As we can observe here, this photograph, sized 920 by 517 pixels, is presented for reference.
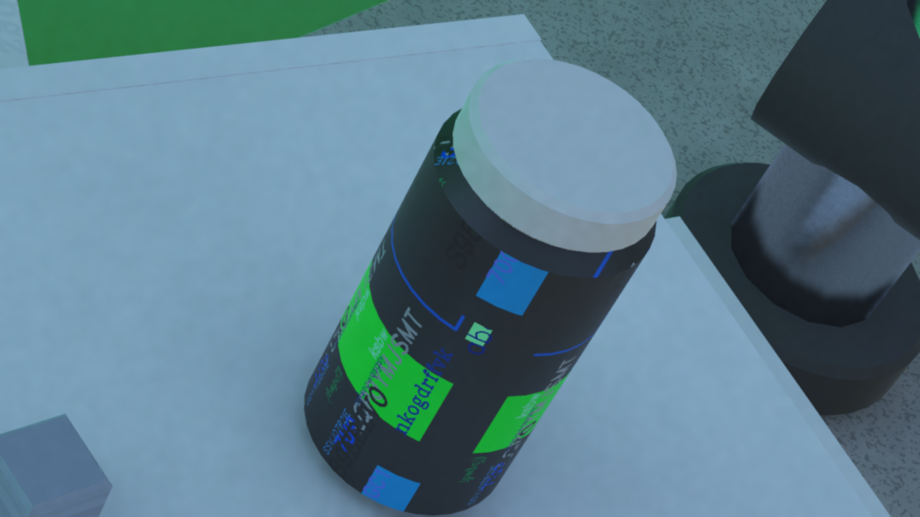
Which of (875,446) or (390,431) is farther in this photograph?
(875,446)

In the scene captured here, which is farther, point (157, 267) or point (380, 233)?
point (380, 233)

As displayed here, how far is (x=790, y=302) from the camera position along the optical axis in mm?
1059

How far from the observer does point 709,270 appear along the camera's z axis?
961mm

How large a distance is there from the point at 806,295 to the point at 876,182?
0.082 meters

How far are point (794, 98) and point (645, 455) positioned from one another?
1.057 ft

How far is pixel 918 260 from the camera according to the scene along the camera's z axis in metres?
1.185

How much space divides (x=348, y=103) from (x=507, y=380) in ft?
0.612

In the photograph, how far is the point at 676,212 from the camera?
1085 millimetres

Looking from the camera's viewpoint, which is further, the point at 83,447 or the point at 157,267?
the point at 157,267

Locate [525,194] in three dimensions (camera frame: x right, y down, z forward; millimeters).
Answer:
(16, -16, 566)

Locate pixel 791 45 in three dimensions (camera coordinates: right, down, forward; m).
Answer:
(0.186, -0.119, 1.273)

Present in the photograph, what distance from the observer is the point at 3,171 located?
2.250ft

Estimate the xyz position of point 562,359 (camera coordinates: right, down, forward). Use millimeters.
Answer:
(27, 27, 610)

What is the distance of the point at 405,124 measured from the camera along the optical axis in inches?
30.32

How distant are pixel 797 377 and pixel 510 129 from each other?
501mm

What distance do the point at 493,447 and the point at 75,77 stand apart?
195 mm

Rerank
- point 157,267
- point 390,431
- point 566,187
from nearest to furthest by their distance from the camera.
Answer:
point 566,187 → point 390,431 → point 157,267

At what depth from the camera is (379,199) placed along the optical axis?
740 mm

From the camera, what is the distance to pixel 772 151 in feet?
3.939

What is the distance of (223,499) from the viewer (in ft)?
2.081

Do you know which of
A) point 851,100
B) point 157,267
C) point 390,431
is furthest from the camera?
point 851,100

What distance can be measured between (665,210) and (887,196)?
0.164m
